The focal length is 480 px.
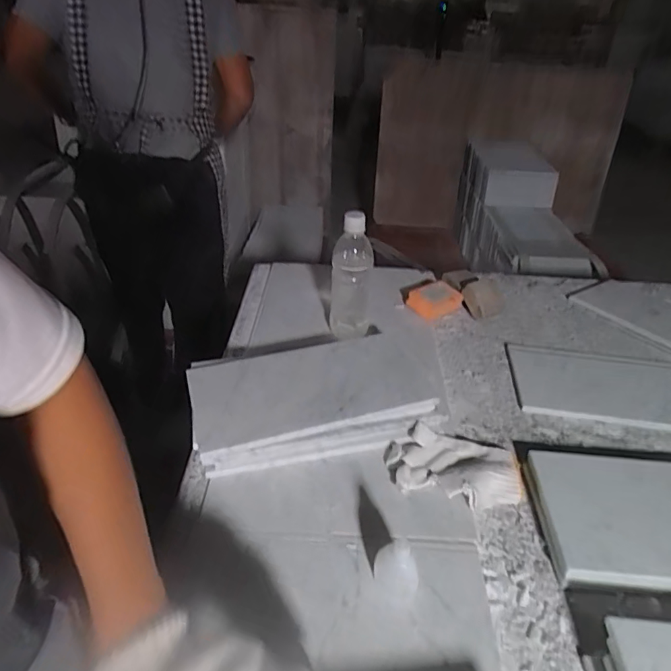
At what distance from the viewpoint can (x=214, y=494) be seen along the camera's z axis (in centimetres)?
55.6

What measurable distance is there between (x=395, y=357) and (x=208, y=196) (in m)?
0.79

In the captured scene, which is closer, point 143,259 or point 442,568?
point 442,568

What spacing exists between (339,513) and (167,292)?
3.650 feet

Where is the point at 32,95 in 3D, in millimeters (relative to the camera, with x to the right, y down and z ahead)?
(-826, -653, 1319)

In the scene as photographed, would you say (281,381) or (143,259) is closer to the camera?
(281,381)

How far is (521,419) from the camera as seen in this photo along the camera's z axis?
69.3 centimetres

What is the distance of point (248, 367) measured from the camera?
2.251 feet

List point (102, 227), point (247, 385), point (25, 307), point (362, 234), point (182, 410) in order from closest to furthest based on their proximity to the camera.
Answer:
point (25, 307)
point (247, 385)
point (362, 234)
point (102, 227)
point (182, 410)

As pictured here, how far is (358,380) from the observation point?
644mm

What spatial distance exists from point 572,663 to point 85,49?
1463 mm

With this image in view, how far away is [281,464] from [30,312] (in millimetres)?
380

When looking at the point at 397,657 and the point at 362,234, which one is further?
the point at 362,234

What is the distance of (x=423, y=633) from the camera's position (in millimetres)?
448

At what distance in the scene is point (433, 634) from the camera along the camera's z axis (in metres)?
0.45

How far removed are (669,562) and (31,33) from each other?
1.64 meters

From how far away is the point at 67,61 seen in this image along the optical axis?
1180mm

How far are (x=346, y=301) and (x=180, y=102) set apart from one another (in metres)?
0.83

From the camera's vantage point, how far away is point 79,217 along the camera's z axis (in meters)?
1.71

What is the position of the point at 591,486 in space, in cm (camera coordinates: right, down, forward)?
(30.0, 17.7, 56.6)

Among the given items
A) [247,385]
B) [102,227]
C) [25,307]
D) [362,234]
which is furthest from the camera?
[102,227]

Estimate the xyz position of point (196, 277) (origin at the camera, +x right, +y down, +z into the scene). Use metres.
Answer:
(-0.399, -0.165, 1.388)

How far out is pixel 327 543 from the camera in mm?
518
